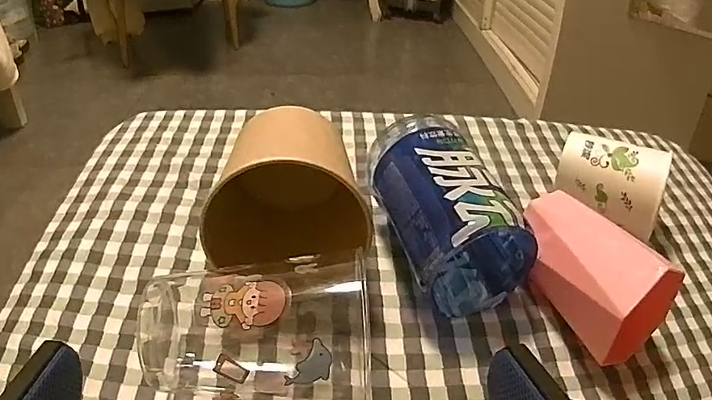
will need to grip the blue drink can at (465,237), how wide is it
Around 6.1 cm across.
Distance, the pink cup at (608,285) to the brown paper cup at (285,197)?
I'd say 19.5 cm.
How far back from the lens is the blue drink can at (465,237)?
About 22.3 cm.
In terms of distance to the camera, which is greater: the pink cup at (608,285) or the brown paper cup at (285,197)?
Farther: the brown paper cup
